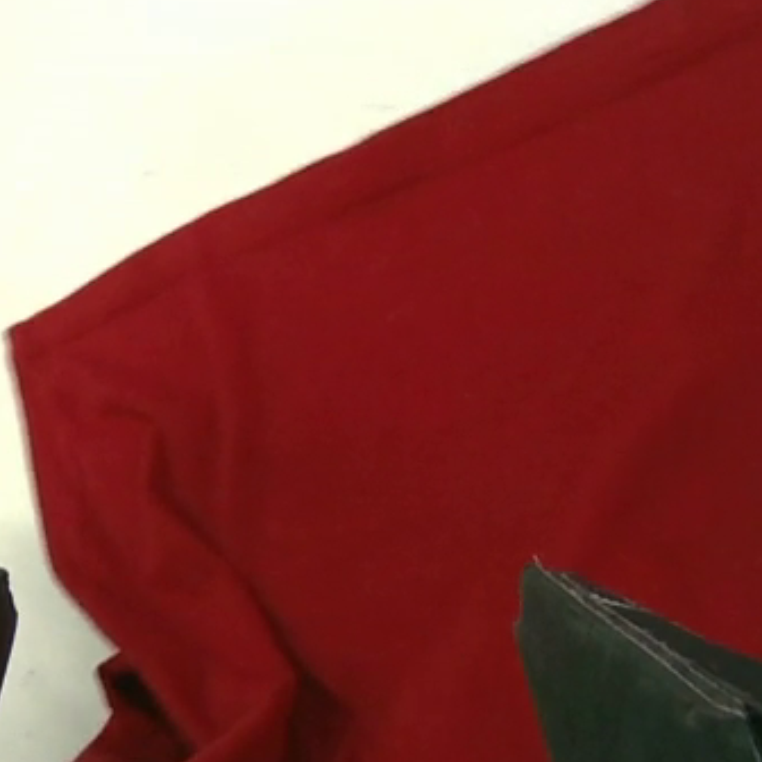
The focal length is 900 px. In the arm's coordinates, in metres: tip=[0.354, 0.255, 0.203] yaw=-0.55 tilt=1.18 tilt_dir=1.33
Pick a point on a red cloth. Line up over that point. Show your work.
Red cloth: at (636, 320)
Spot straight below the gripper: (588, 586)
Gap right in the image ≈ 0.022 m
Gap up in the image ≈ 0.092 m
Image right, in the arm's axes = (cos(yaw), sin(yaw)) = (cos(-0.55), sin(-0.55)) = (0.853, -0.523)
Image up, in the arm's axes = (-sin(yaw), cos(yaw)) = (0.523, 0.853)
Move = gap right * image right + gap up * image up = 0.022 * (0.853, -0.523) + 0.092 * (0.523, 0.853) = (0.067, 0.067) m
New position = tip + move = (0.354, 0.255) + (0.067, 0.067) = (0.421, 0.322) m
Length of the move = sqrt(0.067^2 + 0.067^2) = 0.095 m
Lined up already (within 0.02 m)? 0.095 >= 0.02, so no
